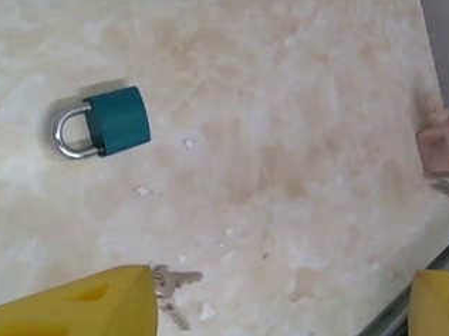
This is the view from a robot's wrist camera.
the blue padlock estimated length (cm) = 5.9
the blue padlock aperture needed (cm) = 3.6
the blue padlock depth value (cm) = 33.7
